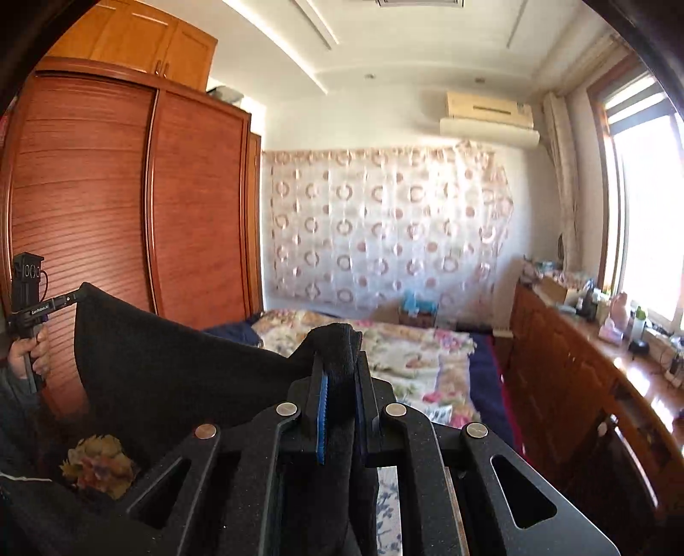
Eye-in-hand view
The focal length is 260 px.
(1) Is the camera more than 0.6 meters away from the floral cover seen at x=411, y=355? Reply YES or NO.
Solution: YES.
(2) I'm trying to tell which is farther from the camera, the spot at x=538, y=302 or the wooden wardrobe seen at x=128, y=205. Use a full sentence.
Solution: Between the spot at x=538, y=302 and the wooden wardrobe seen at x=128, y=205, the one lying at greater depth is the spot at x=538, y=302.
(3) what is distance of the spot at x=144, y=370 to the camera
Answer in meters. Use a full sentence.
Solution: The spot at x=144, y=370 has a depth from the camera of 0.12 meters.
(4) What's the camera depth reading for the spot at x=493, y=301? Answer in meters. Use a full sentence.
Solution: From the viewpoint of this photo, the spot at x=493, y=301 is 2.15 meters away.
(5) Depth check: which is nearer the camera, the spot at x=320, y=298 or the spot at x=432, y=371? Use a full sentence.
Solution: For the spot at x=320, y=298 versus the spot at x=432, y=371, closer to the camera is the spot at x=432, y=371.
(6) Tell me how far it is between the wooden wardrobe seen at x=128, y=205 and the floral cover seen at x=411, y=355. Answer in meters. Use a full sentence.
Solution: The distance separating the wooden wardrobe seen at x=128, y=205 and the floral cover seen at x=411, y=355 is roughly 1.63 meters.
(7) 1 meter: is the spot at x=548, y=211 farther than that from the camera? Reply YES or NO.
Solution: YES.
